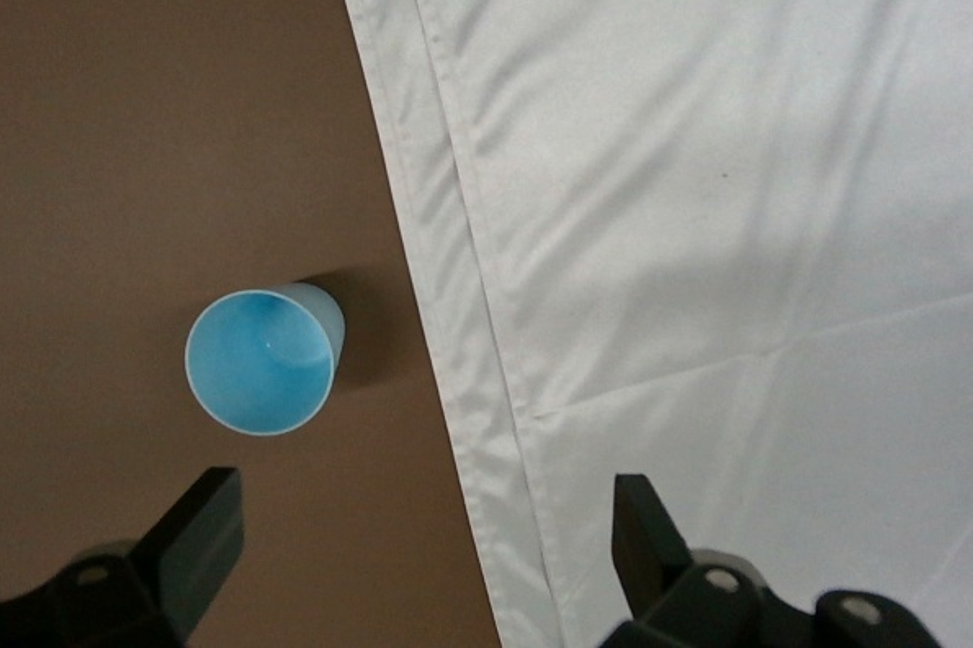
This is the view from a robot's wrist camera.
Input: If the image were rotated a full 360 degrees, which side would the cloth near (681, 95) be on, right or left?
Output: right
Input: Turning the camera which way, right or left, would fail to move the blue cup toward the centre of the frame?
Output: right
Input: To look directly at the blue cup, should a person facing the camera head-on turn right or left?
Output: right
